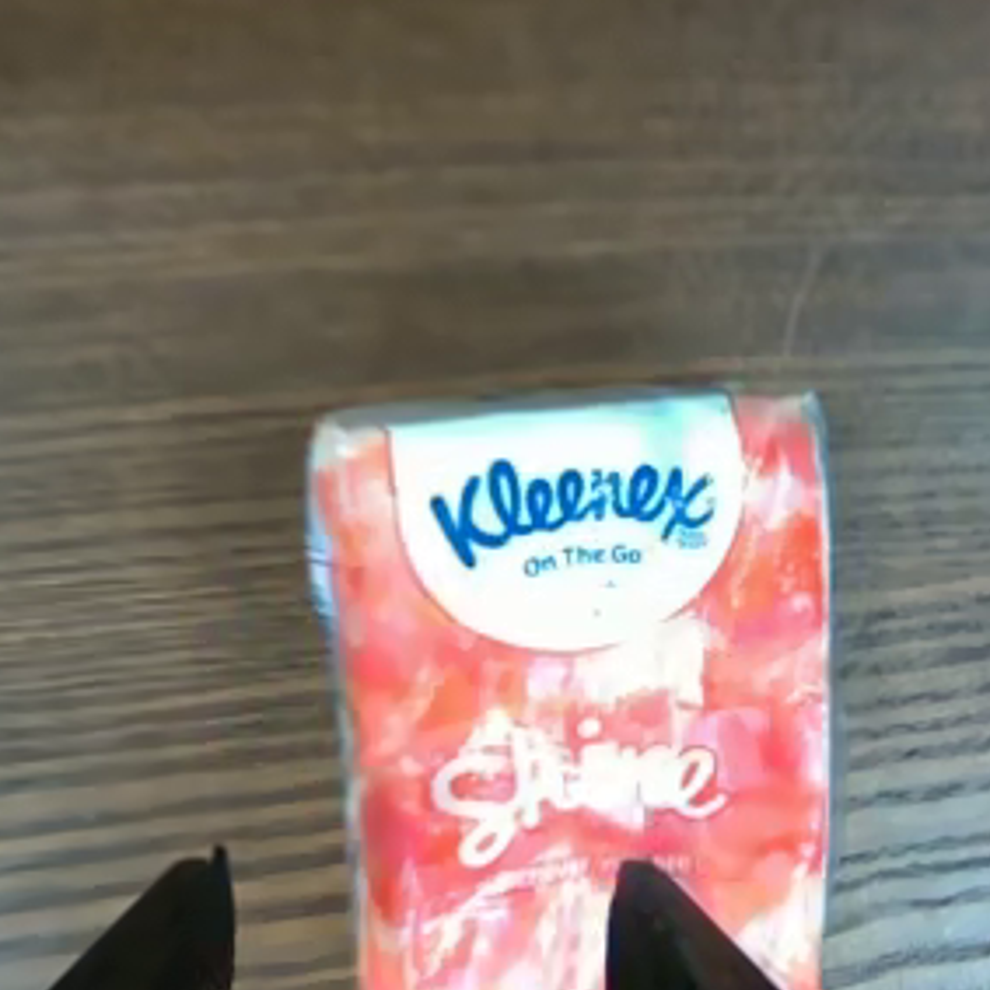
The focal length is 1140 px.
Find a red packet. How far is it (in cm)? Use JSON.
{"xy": [564, 547], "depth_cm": 11.8}
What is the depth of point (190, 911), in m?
0.080
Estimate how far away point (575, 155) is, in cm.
13.8
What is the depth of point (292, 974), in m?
0.148
